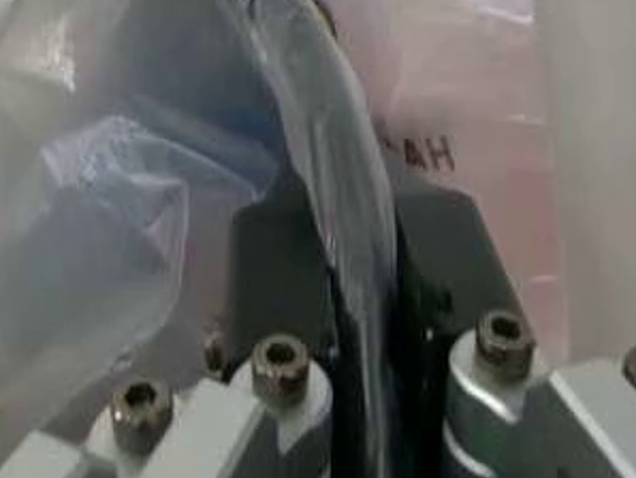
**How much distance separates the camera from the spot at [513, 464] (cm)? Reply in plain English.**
The camera is separated from the spot at [513, 464] by 9 centimeters.

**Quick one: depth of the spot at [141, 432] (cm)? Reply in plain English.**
The estimated depth of the spot at [141, 432] from the camera is 8 centimeters.

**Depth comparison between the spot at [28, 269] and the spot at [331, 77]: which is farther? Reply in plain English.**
Ranking the spot at [28, 269] and the spot at [331, 77] by depth, the farther comes out as the spot at [28, 269].

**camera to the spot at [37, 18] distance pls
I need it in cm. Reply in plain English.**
Relative to the camera, the spot at [37, 18] sits at a depth of 15 centimeters.

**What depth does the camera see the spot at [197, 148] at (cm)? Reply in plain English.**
In camera coordinates, the spot at [197, 148] has a depth of 15 centimeters.

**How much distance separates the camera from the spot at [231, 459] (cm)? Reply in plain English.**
The spot at [231, 459] has a depth from the camera of 7 centimeters.

